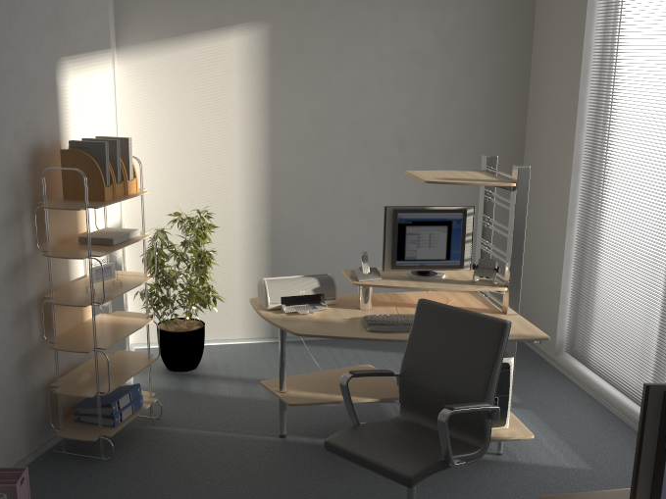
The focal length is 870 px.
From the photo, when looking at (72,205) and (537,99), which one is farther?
(537,99)

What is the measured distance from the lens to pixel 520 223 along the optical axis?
4.78 m

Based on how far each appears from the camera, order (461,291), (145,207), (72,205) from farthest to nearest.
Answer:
(145,207), (461,291), (72,205)

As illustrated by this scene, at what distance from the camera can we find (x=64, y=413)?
15.8 feet

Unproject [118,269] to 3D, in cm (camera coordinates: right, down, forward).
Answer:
(-134, 12, 544)

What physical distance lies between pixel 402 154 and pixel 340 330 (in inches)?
91.0

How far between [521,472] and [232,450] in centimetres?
157

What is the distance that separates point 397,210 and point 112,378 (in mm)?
1844

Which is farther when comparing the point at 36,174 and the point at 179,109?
the point at 179,109

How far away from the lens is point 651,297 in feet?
16.8

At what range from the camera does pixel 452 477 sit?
4508 millimetres

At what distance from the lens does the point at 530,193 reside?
6.61m

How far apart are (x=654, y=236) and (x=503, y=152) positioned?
1.79m

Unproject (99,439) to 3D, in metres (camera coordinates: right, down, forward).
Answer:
(-1.33, 1.08, 4.88)

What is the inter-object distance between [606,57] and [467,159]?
1.29 m

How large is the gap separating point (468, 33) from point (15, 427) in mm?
4110

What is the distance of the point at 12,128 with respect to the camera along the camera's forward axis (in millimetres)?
4326

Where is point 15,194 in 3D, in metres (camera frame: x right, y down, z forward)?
(-1.59, -0.27, 4.37)

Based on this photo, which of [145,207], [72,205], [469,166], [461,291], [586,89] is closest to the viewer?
[72,205]

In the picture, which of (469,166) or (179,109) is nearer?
(179,109)

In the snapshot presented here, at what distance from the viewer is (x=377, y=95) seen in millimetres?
6376

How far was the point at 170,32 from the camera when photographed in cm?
600

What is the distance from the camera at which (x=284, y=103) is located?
626 centimetres
